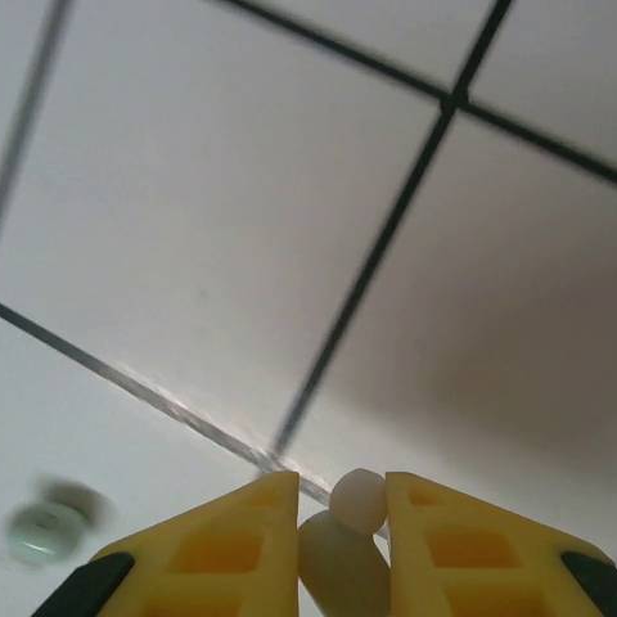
Q: To bring the loose mint earbud at (45, 525) to the middle of the view, should the viewport pan left or right? Return JSON.
A: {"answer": "left"}
Q: Scanning the image like a line of Arabic text, which would you come to first, the loose mint earbud at (45, 525) or the pale earbud at (359, 496)? Return JSON.
A: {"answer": "the pale earbud"}
